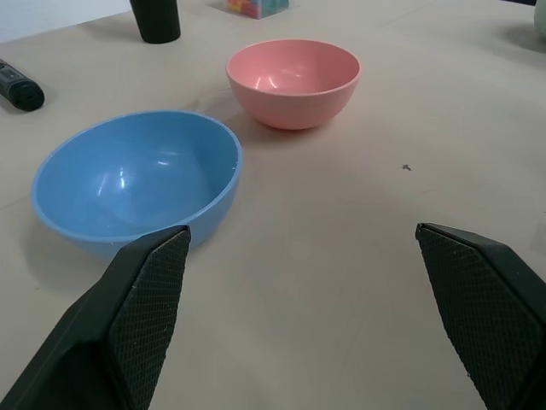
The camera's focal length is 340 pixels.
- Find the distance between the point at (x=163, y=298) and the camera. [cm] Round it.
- Around 8 centimeters
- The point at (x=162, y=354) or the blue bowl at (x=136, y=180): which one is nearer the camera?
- The point at (x=162, y=354)
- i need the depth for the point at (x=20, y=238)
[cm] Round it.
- Around 25 centimeters
